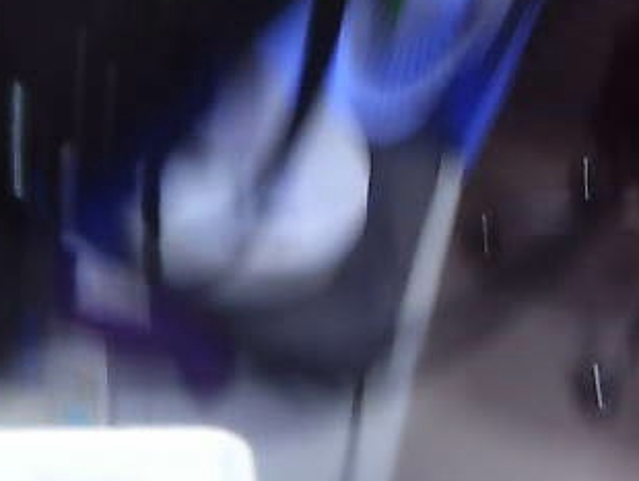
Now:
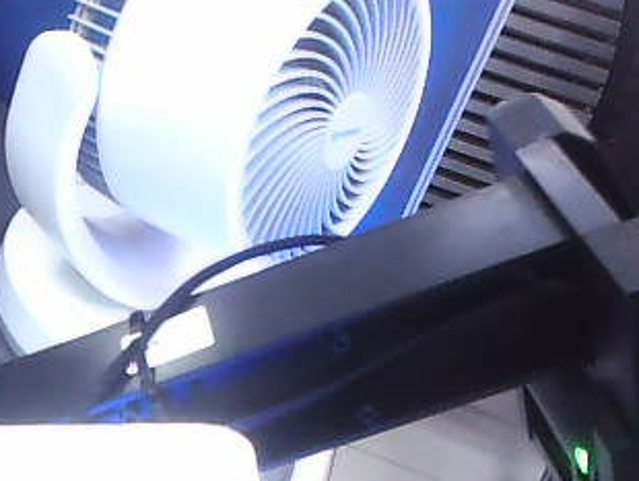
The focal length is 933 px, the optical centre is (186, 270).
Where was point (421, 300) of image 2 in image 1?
moved
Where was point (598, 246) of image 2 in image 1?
moved
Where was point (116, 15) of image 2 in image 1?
out of view
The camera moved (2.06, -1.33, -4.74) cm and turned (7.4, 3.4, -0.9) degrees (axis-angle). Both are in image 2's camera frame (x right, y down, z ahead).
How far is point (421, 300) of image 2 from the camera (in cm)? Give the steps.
In image 1: it moved, so can't triangulate
Depth ~ 25.7 cm
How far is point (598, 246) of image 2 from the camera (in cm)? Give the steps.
In image 1: it moved, so can't triangulate
Depth ~ 24.8 cm
